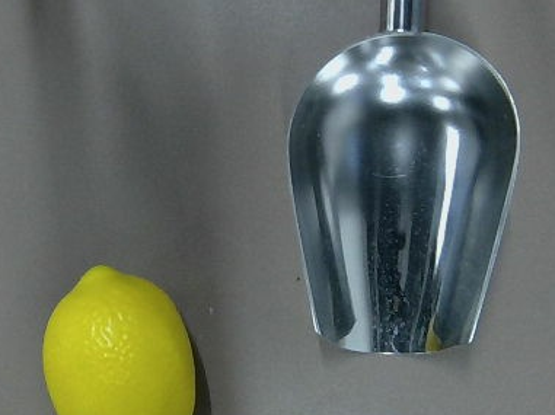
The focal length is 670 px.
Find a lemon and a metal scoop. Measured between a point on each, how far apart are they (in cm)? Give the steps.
Lemon: pixel (117, 358), depth ≈ 27.8 cm
Metal scoop: pixel (402, 143), depth ≈ 29.3 cm
Offset in the image plane ≈ 15.1 cm
Depth offset = 29.3 − 27.8 = 1.5 cm
Distance = √(offset in the image plane² + depth offset²) = √(15.1² + 1.5²) = 15.2 cm
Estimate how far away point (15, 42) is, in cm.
35.4
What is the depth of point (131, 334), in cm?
28.3
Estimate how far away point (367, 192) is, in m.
0.30
